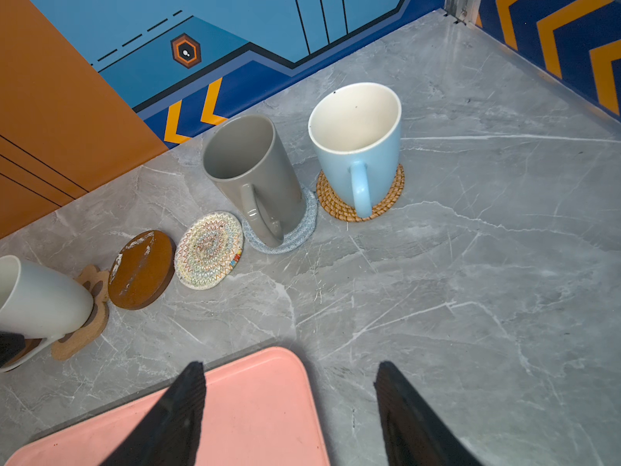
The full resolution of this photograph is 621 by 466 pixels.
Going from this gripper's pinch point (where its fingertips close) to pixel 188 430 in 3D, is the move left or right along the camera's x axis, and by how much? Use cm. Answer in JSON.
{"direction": "left", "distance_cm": 3.0}

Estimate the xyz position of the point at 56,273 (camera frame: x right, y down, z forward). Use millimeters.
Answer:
(-332, 49, 321)

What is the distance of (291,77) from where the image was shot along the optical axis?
48.5 cm

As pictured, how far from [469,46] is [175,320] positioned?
0.542 meters

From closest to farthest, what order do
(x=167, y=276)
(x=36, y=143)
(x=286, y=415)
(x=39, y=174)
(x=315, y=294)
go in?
(x=286, y=415) < (x=315, y=294) < (x=167, y=276) < (x=36, y=143) < (x=39, y=174)

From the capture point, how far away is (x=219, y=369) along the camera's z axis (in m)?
0.268

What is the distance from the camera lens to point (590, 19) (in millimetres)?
323

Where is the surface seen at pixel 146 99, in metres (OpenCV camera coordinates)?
(-0.285, -0.217, 0.431)

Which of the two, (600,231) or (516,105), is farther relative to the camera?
(516,105)

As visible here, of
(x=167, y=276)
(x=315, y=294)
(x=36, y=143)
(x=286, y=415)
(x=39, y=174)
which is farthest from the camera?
(x=39, y=174)

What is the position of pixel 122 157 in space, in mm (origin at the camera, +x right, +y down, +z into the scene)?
(-377, -141, 496)

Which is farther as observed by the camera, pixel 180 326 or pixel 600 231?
pixel 180 326

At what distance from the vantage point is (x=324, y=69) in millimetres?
458

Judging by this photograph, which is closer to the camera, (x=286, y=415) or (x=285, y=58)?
(x=286, y=415)

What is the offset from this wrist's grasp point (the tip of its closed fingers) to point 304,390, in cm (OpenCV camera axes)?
(0.0, 9.1, 15.4)

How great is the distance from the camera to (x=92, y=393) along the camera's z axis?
1.009ft

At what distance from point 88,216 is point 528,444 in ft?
2.137

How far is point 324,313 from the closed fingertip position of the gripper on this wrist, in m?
0.188

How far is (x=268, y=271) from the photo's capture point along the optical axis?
1.044 ft

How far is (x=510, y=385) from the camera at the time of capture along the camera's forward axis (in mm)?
221

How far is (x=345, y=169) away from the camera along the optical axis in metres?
0.236

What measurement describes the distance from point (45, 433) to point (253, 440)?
278 millimetres

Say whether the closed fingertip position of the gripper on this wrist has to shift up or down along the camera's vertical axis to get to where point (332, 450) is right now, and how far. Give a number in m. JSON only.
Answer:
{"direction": "down", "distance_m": 0.125}

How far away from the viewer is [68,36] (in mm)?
336

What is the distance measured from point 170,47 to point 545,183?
0.518 metres

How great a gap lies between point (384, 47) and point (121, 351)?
0.580 meters

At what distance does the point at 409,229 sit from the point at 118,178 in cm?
53.3
